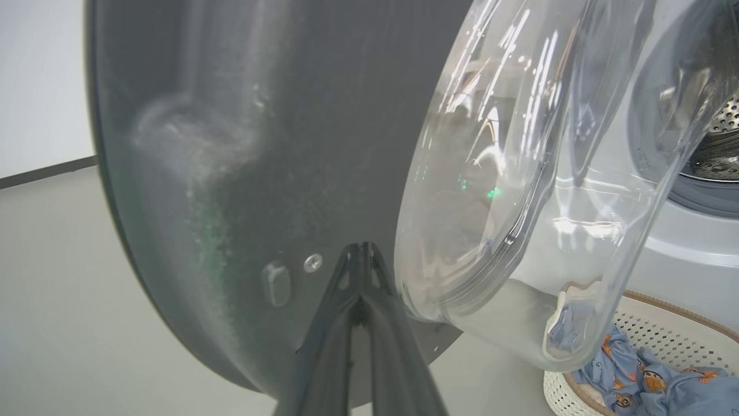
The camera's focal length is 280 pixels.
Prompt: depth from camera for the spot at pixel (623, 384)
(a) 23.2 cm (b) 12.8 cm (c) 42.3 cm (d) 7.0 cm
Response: c

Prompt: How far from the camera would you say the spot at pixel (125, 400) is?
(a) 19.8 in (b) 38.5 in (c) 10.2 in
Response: a

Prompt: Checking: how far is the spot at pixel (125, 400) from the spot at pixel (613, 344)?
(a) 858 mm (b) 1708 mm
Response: a

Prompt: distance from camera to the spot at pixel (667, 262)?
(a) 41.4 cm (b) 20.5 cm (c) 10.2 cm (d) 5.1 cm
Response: a

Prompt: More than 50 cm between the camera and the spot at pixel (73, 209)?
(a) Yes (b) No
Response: a

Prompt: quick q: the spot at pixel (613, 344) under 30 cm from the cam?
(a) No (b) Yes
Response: a

